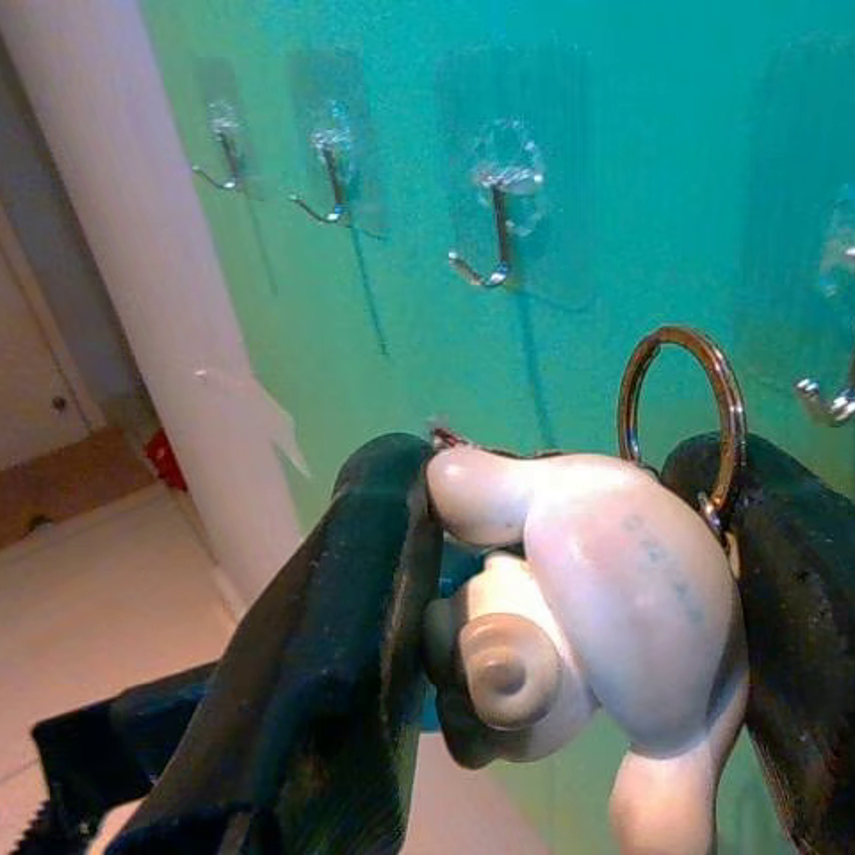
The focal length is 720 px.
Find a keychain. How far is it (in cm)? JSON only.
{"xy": [615, 615], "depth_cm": 7.2}
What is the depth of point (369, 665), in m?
0.062
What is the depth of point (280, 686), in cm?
6.0
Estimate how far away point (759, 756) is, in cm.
7.5
